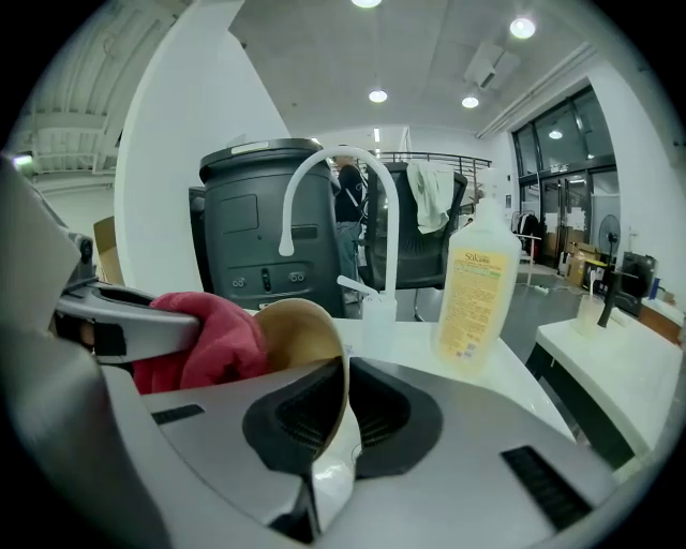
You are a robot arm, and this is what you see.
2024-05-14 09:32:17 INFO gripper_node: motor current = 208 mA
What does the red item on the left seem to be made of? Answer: It seems to be made of soft fabric.
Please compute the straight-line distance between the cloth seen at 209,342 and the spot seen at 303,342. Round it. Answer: A string stretched from the cloth seen at 209,342 to the spot seen at 303,342 would measure 8 centimeters.
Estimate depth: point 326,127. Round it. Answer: The distance between the lens and point 326,127 is 393 centimeters.
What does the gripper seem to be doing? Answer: holding a curved, tan-and-white object
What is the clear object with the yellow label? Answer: a plastic bottle
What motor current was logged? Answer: 208 mA
